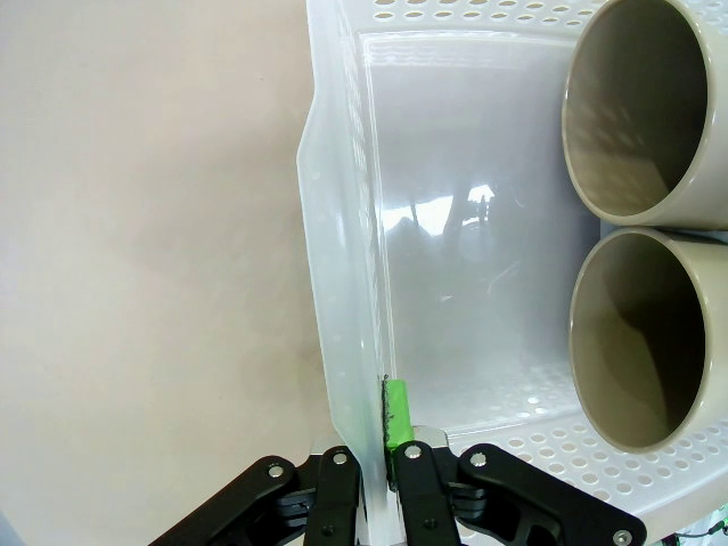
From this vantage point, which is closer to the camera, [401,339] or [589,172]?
[589,172]

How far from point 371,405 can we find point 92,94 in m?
0.191

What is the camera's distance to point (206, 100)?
16.2 centimetres

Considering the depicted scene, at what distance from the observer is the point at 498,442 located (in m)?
0.187

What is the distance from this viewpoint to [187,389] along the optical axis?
0.644ft

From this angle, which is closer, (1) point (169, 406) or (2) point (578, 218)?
(2) point (578, 218)

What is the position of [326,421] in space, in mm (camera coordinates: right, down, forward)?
(-19, 75, 200)

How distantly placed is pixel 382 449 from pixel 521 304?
10.5 centimetres

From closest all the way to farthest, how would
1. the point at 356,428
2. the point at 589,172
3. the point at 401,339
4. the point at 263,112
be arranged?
1. the point at 356,428
2. the point at 589,172
3. the point at 263,112
4. the point at 401,339

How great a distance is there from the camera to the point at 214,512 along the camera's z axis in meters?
0.082

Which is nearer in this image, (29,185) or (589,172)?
(589,172)

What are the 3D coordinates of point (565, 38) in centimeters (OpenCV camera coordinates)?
(8.9, -10.4, 14.7)

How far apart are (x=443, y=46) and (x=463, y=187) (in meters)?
0.061

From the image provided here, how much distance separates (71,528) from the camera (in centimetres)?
23.9

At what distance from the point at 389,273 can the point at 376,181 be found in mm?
39

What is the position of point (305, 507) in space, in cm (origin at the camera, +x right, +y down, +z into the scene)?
(-1.5, 6.1, 9.5)

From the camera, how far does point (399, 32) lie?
0.493 feet

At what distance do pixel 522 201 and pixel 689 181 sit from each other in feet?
0.285

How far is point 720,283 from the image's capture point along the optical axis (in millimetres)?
97

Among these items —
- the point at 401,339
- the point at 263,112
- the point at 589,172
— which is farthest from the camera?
the point at 401,339

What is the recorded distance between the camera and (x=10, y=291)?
184mm

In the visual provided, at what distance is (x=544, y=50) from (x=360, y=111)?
8.7 cm

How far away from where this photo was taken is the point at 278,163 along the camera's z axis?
16.9 cm
